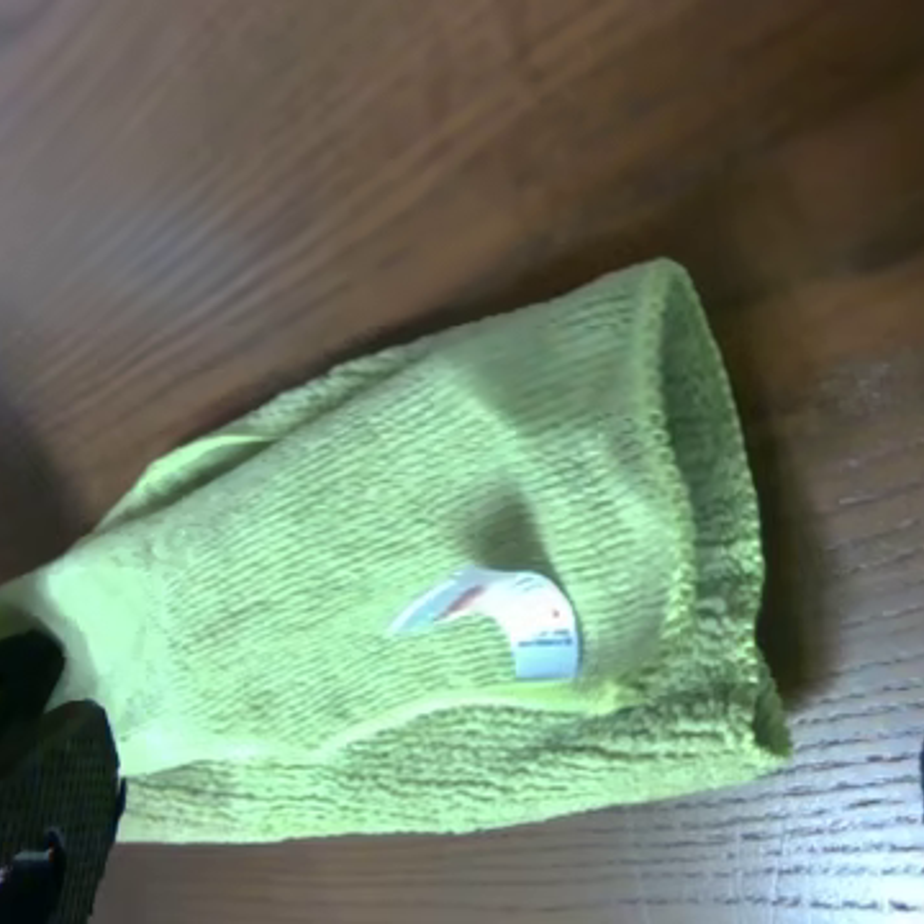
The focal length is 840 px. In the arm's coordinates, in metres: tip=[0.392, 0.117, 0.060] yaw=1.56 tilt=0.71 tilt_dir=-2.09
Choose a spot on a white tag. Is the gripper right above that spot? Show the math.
White tag: pixel (504, 612)
Where the gripper would land: (695, 648)
Gap right in the picture ≈ -0.034 m
Gap up in the picture ≈ 0.002 m
Picture right, in the arm's axes = (cos(yaw), sin(yaw)) = (cos(1.56), sin(1.56)) = (0.011, 1.000)
Picture up, in the arm's axes = (-sin(yaw), cos(yaw)) = (-1.000, 0.011)
Move = gap right · picture right + gap up · picture up = -0.034 · (0.011, 1.000) + 0.002 · (-1.000, 0.011) = (-0.002, -0.034) m
New position = tip + move = (0.392, 0.117) + (-0.002, -0.034) = (0.390, 0.083) m
Distance to move = √((-0.002)² + (-0.034)²) = 0.034 m
Lined up (within 0.02 m)? 0.034 ≥ 0.02, so no
